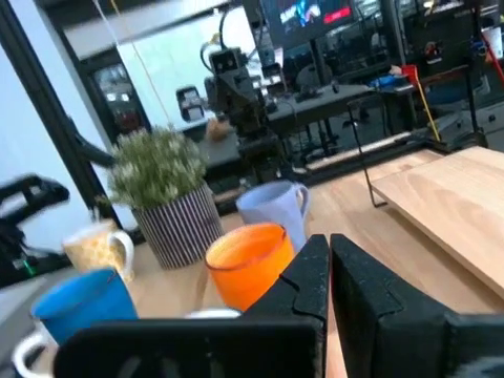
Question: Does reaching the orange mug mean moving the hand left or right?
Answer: Left.

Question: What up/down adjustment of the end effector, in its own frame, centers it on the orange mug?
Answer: 13.0 centimeters down.

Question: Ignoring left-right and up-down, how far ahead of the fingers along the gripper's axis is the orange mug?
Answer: Approximately 16.8 centimeters.

